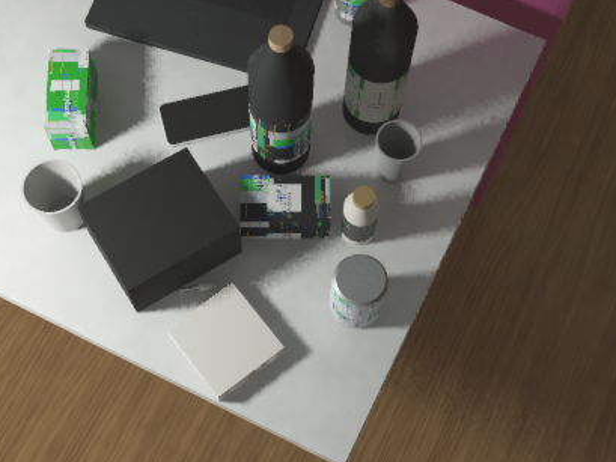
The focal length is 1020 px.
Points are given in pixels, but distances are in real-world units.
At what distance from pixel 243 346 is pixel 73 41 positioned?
575mm

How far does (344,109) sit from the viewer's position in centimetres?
155.4

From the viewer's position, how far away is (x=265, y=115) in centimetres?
137.0

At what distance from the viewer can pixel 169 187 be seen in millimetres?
1415

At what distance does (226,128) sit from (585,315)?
115.2 cm

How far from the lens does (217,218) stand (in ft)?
4.591

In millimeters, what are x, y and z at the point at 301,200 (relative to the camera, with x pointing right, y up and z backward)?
(-9, 43, -1447)

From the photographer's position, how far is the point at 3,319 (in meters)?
2.306

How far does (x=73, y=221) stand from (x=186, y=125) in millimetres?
231

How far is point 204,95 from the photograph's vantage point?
1.570 metres

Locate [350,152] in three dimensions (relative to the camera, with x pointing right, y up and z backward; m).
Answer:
(0.064, 0.119, -1.549)

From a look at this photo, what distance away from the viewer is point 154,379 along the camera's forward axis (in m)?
2.263

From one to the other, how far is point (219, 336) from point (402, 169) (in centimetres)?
35.5

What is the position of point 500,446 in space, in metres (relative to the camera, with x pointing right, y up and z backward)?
(0.420, -0.469, -2.229)

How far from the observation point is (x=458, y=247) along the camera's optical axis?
7.873ft

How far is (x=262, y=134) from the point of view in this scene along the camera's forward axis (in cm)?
142.9
